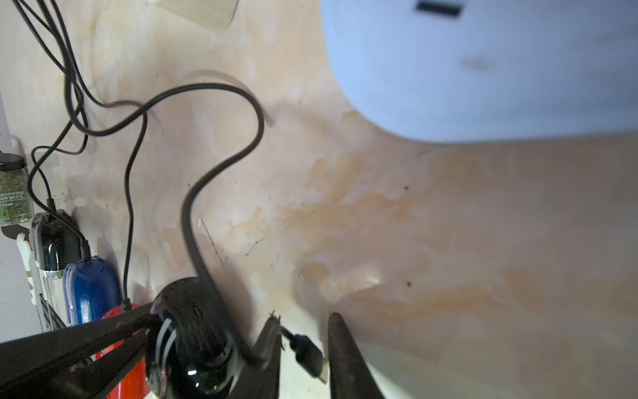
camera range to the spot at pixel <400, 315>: 86 mm
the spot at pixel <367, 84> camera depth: 48 mm
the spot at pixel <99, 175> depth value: 207 mm
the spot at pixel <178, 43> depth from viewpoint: 121 mm
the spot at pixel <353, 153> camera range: 84 mm
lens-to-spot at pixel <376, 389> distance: 62 mm
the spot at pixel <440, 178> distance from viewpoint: 72 mm
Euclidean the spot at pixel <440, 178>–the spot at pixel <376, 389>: 55 mm
